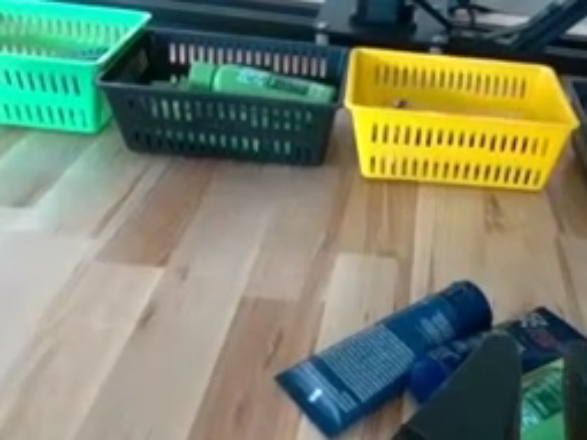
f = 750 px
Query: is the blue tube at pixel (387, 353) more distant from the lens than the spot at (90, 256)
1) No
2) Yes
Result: 1
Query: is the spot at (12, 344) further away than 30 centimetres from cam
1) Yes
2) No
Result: 1
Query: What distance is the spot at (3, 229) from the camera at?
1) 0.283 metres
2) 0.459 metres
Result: 2
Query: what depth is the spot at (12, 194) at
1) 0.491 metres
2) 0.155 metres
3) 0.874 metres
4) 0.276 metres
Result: 1
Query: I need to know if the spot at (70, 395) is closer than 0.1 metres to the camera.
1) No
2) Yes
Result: 1
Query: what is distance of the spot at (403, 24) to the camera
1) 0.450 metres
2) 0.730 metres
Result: 2
